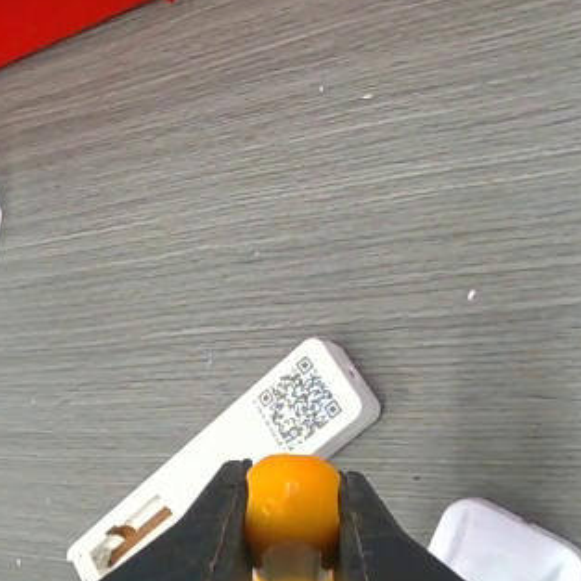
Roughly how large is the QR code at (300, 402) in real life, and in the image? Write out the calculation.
True size: about 2.7 cm
Endpoints: (268, 428), (323, 384)
Size in pixels = sqrt((323 - 268)^2 + (428 - 384)^2) = 70 px
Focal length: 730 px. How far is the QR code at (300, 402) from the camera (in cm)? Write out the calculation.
Distance = focal length * true size / size in pixels = 730 * 2.7 / 70 = 28.2 cm
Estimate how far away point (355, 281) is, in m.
0.277
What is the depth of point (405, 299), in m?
0.267
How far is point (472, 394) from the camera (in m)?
0.252
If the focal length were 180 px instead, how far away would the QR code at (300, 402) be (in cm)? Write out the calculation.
Distance = focal length * true size / size in pixels = 180 * 2.7 / 70 = 6.9 cm
